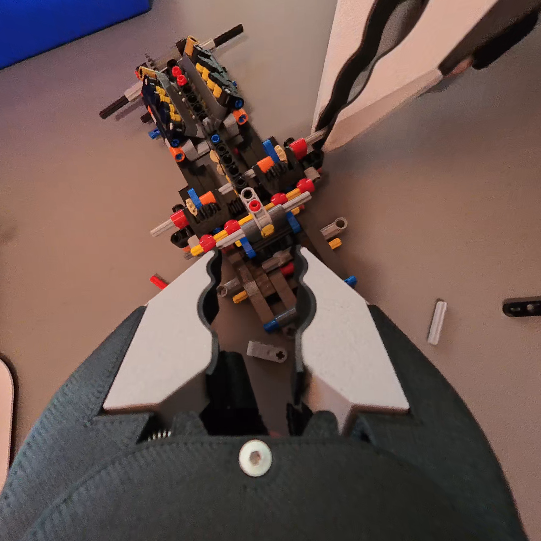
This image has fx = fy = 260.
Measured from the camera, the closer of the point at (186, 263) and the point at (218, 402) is the point at (218, 402).
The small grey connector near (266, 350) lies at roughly 14.6 cm from the camera.
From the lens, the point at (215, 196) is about 14.9 cm away.
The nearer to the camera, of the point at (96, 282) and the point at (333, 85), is the point at (333, 85).
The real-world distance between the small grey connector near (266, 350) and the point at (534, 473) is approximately 13.8 cm.
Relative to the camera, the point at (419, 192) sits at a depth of 16.3 cm.
